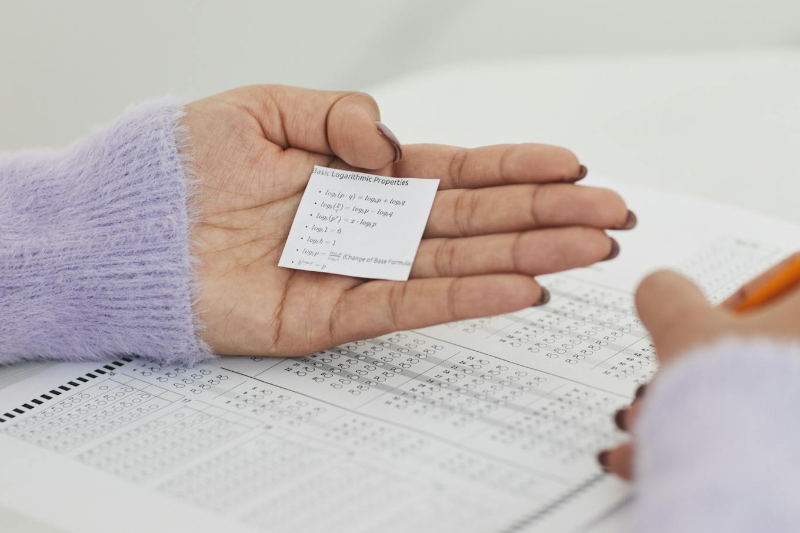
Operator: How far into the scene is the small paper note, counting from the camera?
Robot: 72.8 cm
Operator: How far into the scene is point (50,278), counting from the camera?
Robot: 71.7 cm
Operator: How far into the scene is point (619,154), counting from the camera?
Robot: 96.7 cm
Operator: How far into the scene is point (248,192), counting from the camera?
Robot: 73.9 cm
